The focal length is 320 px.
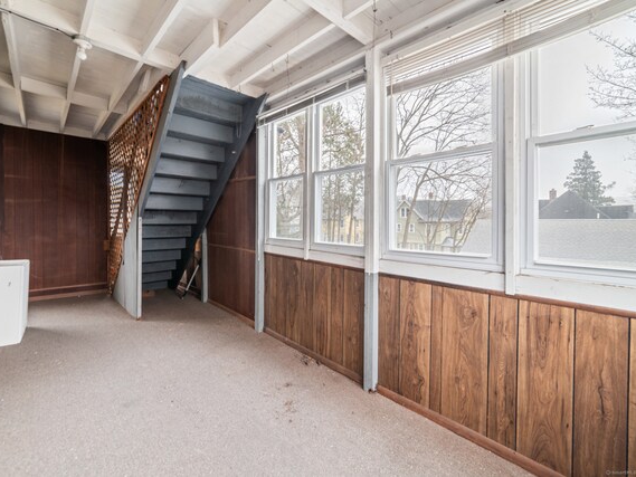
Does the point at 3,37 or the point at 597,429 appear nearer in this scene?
the point at 597,429

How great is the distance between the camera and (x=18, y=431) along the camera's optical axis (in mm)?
1743

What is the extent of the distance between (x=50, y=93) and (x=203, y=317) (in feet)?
9.80

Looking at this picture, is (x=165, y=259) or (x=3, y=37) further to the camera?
(x=165, y=259)

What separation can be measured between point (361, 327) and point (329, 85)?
191cm

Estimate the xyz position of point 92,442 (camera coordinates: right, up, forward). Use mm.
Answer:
(-1216, -1100, 1680)

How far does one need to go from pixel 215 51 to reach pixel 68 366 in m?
2.76

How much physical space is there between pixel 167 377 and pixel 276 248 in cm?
147

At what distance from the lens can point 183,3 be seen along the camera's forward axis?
1.95 meters

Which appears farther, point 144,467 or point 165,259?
point 165,259

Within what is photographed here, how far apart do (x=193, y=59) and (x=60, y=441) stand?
8.91 ft

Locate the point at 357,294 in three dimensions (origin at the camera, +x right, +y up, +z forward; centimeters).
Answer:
(30, -43, 245)

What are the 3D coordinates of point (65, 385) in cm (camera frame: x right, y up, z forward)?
(-182, -106, 224)

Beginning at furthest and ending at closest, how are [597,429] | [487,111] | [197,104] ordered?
[197,104]
[487,111]
[597,429]

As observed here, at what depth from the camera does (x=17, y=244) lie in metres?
4.46

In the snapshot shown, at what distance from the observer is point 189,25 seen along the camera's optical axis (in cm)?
236

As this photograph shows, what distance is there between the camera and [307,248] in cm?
289

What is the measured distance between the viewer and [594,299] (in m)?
1.46

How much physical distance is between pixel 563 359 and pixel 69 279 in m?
6.03

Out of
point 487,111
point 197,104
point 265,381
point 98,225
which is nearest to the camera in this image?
point 487,111

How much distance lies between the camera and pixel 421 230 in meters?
2.11

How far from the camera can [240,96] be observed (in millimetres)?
3301

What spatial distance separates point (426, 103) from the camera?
2.12m
